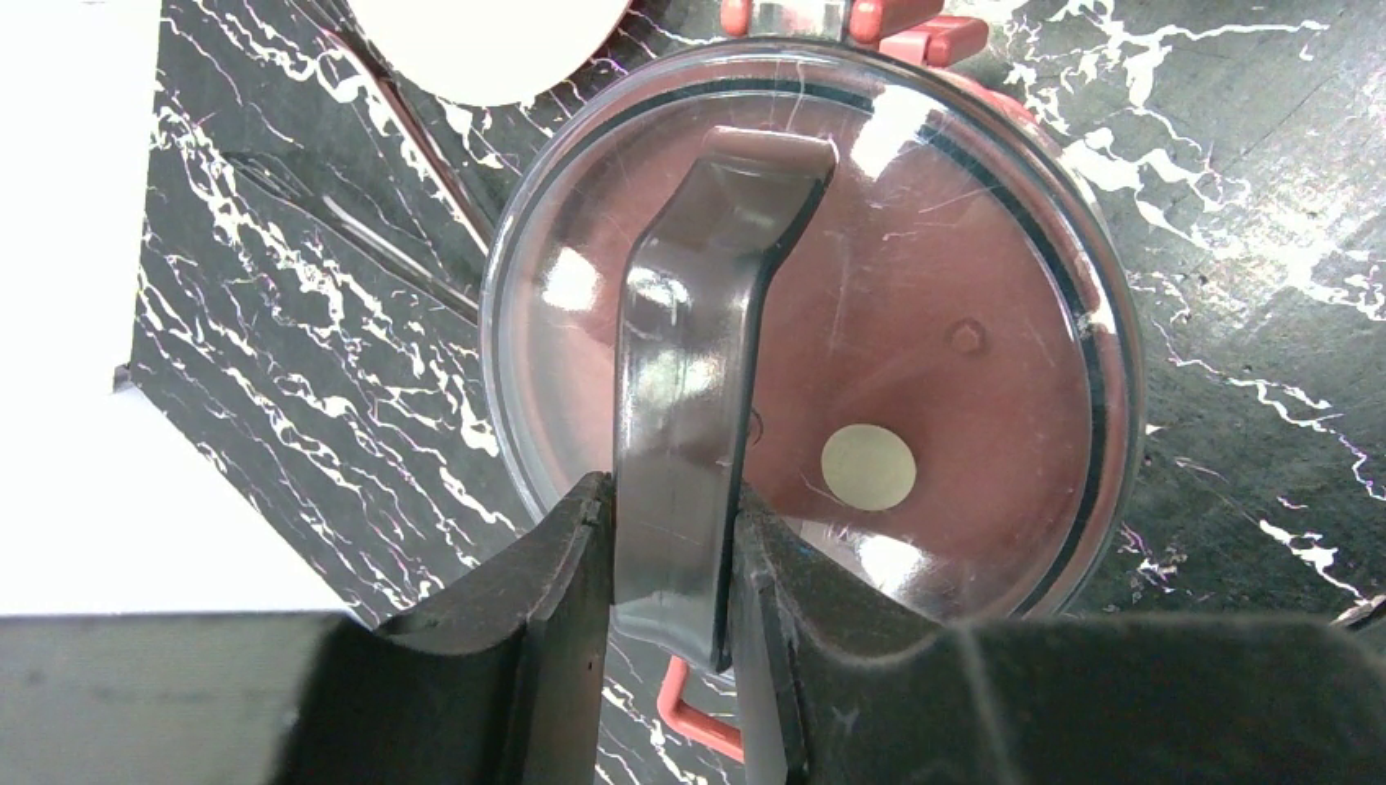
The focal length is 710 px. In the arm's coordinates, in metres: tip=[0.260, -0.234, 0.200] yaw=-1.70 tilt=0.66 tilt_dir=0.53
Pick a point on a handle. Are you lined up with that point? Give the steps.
Handle: at (719, 237)
Spot straight below the gripper: (864, 297)
Gap right in the image ≈ 0.017 m (as if seen from straight overhead; perspective puts the point's pixel left of the landing spot)
Gap up in the image ≈ 0.055 m
Image right, in the arm's axes = (cos(yaw), sin(yaw)) = (cos(-1.70), sin(-1.70)) = (-0.129, -0.992)
Image up, in the arm's axes = (-sin(yaw), cos(yaw)) = (0.992, -0.129)
Move = gap right × image right + gap up × image up = 0.017 × (-0.129, -0.992) + 0.055 × (0.992, -0.129) = (0.052, -0.024) m
Goal = tip + move = (0.260, -0.234) + (0.052, -0.024) = (0.312, -0.258) m
Distance to move = √(0.052² + (-0.024)²) = 0.057 m
Lined up (within 0.02 m)? 0.057 ≥ 0.02, so no
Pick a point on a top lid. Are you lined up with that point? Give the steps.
Top lid: at (940, 440)
Spot straight below the gripper: (864, 297)
Gap right in the image ≈ 0.051 m
Gap up in the image ≈ 0.012 m (as if seen from straight overhead; perspective puts the point's pixel below the landing spot)
Image right, in the arm's axes = (cos(yaw), sin(yaw)) = (cos(-1.70), sin(-1.70)) = (-0.129, -0.992)
Image up, in the arm's axes = (-sin(yaw), cos(yaw)) = (0.992, -0.129)
Move = gap right × image right + gap up × image up = 0.051 × (-0.129, -0.992) + 0.012 × (0.992, -0.129) = (0.005, -0.052) m
Goal = tip + move = (0.260, -0.234) + (0.005, -0.052) = (0.265, -0.286) m
Distance to move = √(0.005² + (-0.052)²) = 0.052 m
Lined up (within 0.02 m)? 0.052 ≥ 0.02, so no
